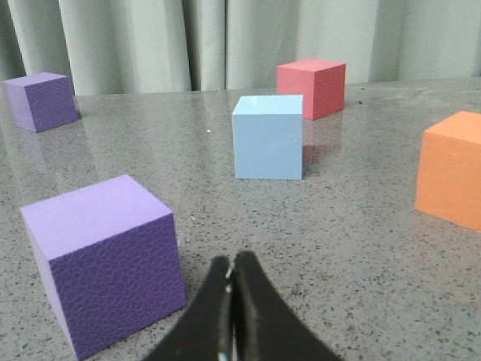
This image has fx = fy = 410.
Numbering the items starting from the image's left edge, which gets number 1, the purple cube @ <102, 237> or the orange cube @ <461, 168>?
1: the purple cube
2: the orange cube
1
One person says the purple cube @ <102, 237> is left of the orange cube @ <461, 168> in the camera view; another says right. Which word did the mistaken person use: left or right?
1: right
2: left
1
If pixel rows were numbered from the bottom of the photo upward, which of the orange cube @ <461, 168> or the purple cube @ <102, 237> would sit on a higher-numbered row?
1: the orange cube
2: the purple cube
1
